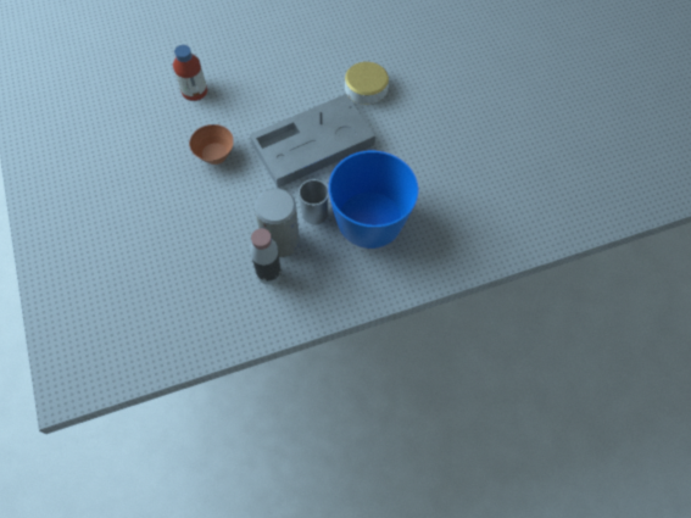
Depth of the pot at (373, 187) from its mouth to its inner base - 10.0 centimetres
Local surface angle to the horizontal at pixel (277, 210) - 0°
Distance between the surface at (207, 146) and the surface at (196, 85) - 12.5 centimetres
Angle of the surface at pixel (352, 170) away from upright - 8°
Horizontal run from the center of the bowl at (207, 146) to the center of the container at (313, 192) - 22.8 centimetres
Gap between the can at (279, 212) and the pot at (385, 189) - 5.6 centimetres
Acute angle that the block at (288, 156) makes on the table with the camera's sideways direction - 29°
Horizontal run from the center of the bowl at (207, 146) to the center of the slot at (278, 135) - 12.2 centimetres
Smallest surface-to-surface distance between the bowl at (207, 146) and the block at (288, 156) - 3.3 centimetres
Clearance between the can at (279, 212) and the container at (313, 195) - 2.3 centimetres
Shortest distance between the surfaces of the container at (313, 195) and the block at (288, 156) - 5.5 centimetres
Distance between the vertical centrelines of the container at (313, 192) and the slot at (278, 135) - 16.6 centimetres
